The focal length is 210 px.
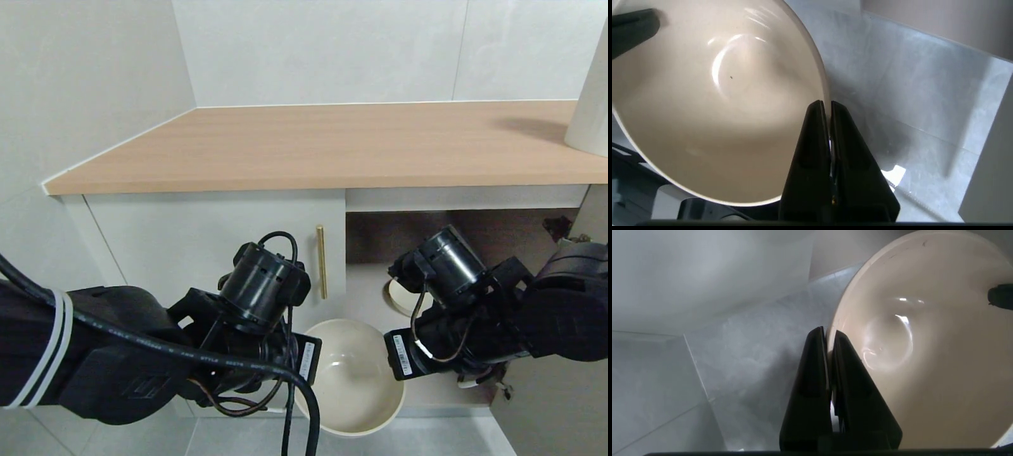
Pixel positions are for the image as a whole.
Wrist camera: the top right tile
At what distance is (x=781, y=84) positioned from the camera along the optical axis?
0.170 meters

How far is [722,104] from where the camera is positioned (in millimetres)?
189

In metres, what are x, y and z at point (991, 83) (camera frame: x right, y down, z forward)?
(0.506, -0.083, 0.573)

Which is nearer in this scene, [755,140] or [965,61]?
[755,140]

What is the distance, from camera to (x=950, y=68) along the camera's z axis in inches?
23.43

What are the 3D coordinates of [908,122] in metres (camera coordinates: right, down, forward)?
(0.310, 0.030, 0.654)

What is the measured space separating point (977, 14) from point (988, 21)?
31mm

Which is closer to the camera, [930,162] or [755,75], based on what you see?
[755,75]

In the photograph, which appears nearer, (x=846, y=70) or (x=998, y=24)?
(x=998, y=24)

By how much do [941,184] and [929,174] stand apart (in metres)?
0.048

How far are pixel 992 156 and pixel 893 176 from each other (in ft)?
0.969

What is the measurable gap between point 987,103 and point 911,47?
26.8cm

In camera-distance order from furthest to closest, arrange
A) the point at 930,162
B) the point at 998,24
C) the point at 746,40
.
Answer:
the point at 930,162, the point at 998,24, the point at 746,40

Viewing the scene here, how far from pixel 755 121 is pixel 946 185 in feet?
2.361

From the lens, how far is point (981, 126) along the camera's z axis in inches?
23.53

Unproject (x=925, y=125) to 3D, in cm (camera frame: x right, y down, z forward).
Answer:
(35.8, 4.0, 64.2)

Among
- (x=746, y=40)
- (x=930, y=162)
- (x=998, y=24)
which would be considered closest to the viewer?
(x=746, y=40)

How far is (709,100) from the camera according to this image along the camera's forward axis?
0.188m

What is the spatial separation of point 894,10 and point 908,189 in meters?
0.574

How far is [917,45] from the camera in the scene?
608mm

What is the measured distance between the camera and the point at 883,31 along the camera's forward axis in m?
0.623

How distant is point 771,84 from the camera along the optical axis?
174mm

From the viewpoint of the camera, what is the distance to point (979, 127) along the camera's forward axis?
600 mm
